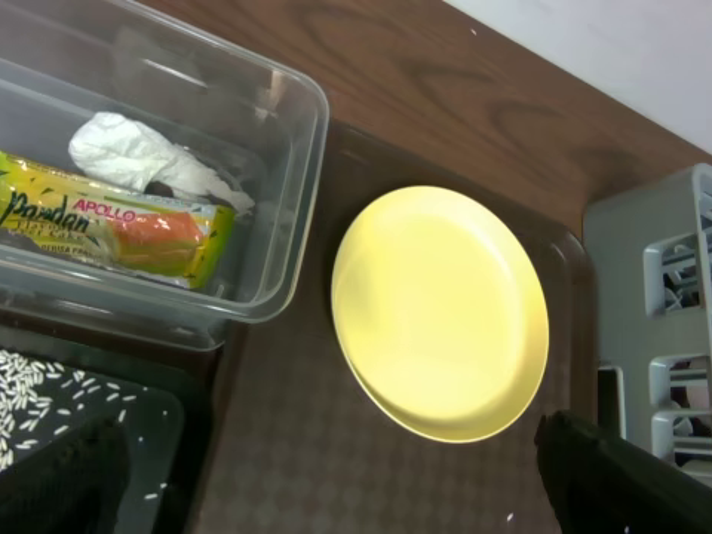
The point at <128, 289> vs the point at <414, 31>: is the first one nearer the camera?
yep

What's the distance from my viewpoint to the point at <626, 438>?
around 38.0 cm

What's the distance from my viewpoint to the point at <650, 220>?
around 42.3 cm

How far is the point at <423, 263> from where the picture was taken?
around 37.4 cm

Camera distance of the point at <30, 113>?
around 27.8 cm

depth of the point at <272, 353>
around 30.3 cm

